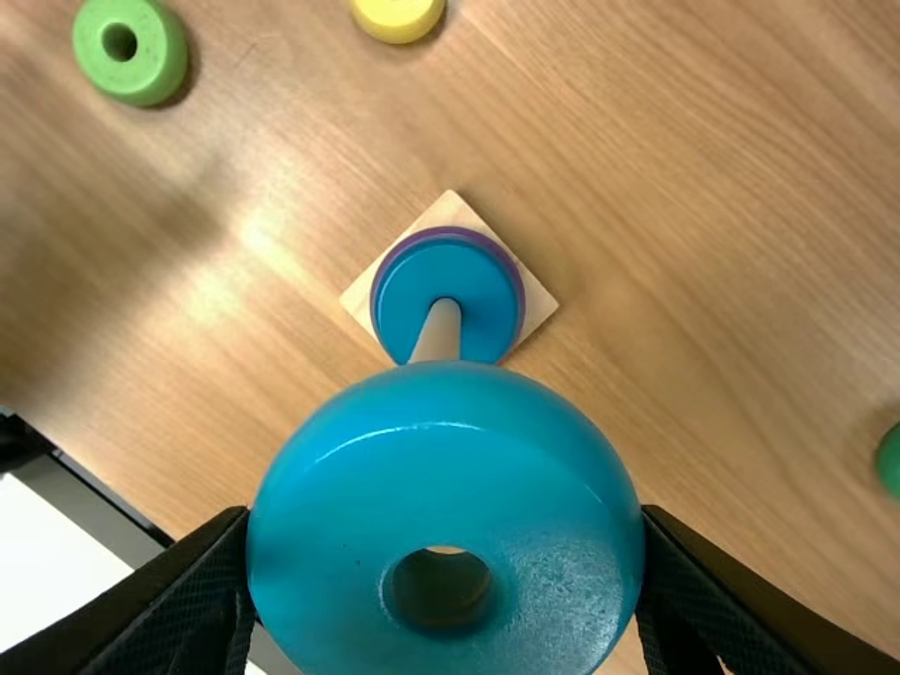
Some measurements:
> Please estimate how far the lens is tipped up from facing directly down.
11 degrees
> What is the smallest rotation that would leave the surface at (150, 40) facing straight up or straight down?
2 degrees
